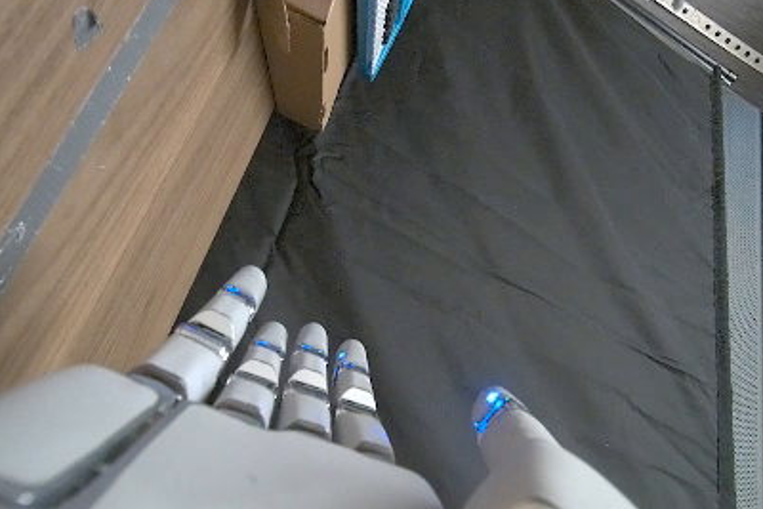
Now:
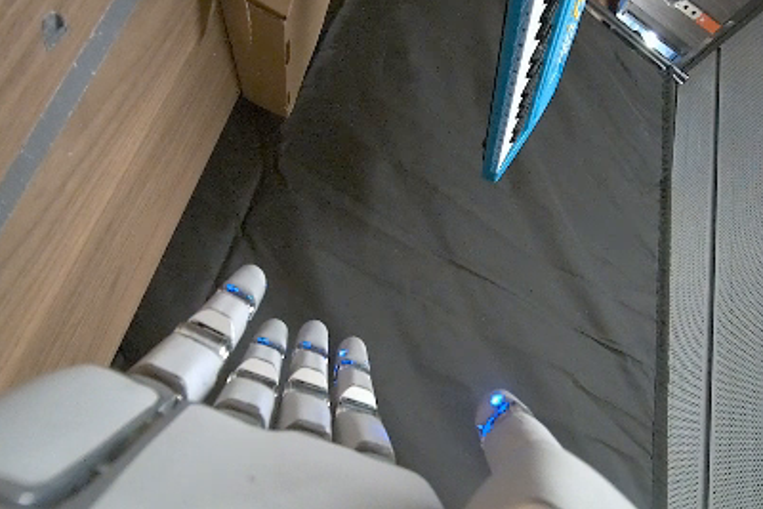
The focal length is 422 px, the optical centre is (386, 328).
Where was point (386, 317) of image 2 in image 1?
[426, 334]
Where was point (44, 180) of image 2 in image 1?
[75, 195]
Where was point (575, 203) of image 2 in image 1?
[622, 210]
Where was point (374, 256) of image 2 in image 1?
[412, 271]
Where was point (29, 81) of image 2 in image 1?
[58, 84]
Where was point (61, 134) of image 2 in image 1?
[94, 145]
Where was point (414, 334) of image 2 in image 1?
[456, 353]
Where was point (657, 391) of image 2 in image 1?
[720, 413]
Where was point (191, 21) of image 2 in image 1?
[229, 29]
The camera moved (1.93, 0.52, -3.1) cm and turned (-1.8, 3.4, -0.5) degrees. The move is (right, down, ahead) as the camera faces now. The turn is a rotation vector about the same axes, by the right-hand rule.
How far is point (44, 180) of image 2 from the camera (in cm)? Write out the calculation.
Match in image 1: (75, 195)
Lens distortion: small, but non-square pixels can throw off triangulation
Depth ≈ 23.4 cm
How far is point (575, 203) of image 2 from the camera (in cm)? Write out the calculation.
Match in image 1: (622, 210)
Lens distortion: small, but non-square pixels can throw off triangulation
Depth ≈ 81.3 cm
